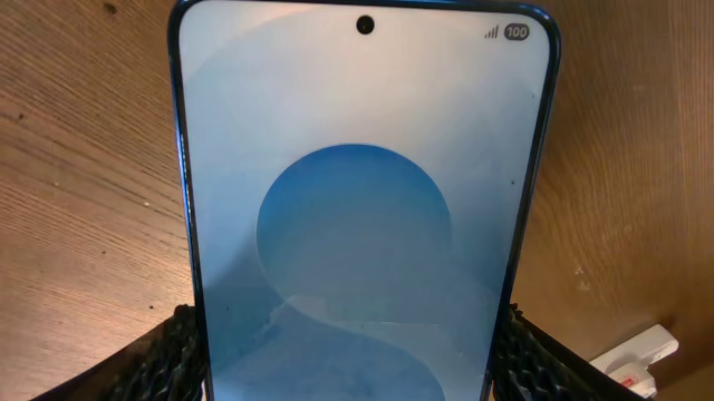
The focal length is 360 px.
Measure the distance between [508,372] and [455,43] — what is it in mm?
75

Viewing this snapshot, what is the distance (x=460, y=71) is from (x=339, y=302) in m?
0.056

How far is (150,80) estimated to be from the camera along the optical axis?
142 millimetres

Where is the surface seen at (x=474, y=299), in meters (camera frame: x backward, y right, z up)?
(-0.085, 0.028, -0.023)

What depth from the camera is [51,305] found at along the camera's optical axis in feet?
0.638

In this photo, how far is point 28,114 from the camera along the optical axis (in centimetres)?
13.7

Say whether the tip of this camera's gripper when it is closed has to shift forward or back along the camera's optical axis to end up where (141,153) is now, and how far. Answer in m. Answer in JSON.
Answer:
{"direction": "forward", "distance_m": 0.063}

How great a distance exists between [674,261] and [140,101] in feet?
1.634

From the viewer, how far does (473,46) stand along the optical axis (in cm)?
6.8

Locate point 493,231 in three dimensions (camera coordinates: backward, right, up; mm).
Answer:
(-80, 30, -7)

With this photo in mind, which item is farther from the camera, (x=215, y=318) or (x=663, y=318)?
(x=663, y=318)

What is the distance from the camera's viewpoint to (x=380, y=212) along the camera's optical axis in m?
0.078

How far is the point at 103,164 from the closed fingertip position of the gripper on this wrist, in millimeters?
136

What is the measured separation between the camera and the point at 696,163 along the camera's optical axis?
0.926 ft

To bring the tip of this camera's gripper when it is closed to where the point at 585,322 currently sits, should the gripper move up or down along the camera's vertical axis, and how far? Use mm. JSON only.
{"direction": "down", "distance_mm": 106}

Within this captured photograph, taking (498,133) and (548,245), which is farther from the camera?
(548,245)

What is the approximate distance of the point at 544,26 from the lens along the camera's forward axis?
6.7cm

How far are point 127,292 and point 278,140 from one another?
0.606 ft

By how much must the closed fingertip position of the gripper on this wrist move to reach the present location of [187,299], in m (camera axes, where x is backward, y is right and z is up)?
(-0.124, -0.102, -0.026)

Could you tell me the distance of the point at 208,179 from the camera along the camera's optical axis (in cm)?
7.6

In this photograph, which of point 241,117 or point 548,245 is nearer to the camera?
point 241,117

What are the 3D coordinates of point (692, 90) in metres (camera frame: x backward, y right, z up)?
(-0.231, 0.215, 0.071)

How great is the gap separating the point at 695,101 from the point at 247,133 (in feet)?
0.990

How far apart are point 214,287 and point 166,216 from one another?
117 millimetres

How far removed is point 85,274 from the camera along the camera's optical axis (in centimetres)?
18.8

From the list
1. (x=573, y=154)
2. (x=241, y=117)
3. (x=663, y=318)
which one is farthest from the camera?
(x=663, y=318)

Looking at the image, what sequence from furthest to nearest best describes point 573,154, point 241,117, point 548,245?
1. point 548,245
2. point 573,154
3. point 241,117
